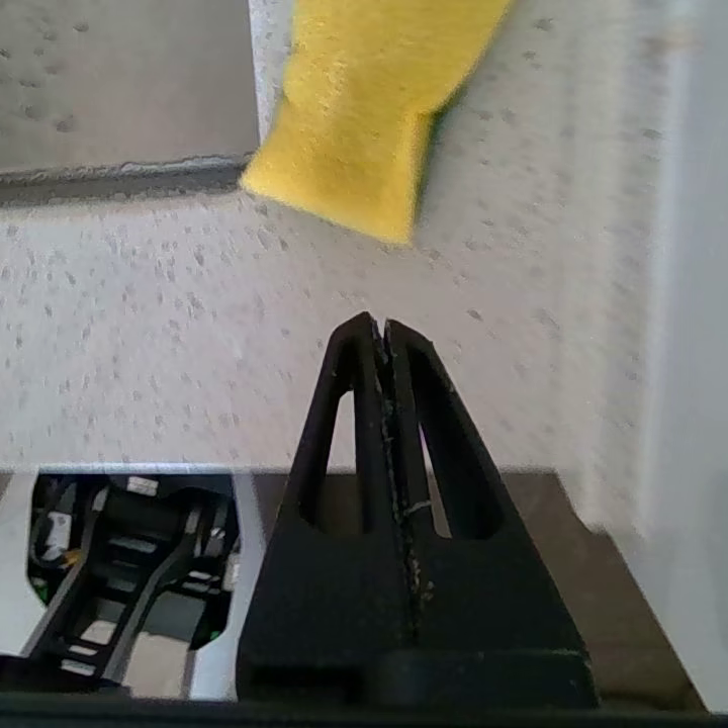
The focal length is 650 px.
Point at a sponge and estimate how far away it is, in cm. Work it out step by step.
Position in the image: (366, 101)
Edges: (286, 61), (439, 118)
Size in the image = √((439 - 286)² + (118 - 61)²) = 163 px
True size ≈ 5.3 cm
Distance = focal length · true size / size in the image = 650 · 5.3 / 163 = 21.1 cm
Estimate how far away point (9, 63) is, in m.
0.43
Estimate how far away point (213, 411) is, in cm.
25.3
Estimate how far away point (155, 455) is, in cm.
26.2
